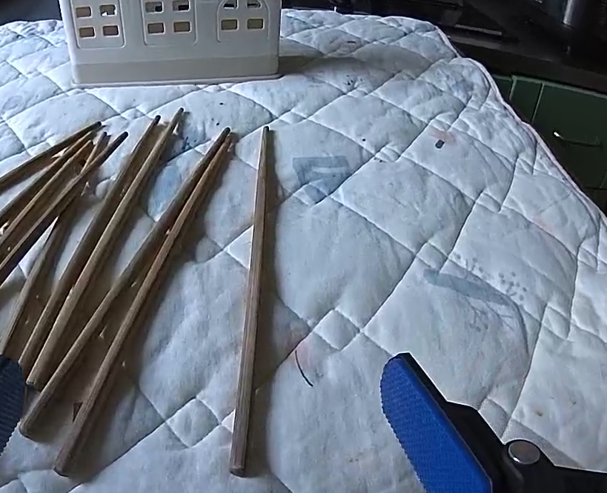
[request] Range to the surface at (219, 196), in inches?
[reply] 10.3 in
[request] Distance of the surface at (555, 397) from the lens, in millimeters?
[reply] 185 mm
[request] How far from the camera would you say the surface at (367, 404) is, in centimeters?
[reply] 17.7 cm
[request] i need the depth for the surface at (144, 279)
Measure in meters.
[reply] 0.204 m
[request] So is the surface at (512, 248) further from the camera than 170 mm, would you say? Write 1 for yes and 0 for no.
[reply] 1
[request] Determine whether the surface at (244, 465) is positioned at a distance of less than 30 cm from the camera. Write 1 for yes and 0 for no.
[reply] 1
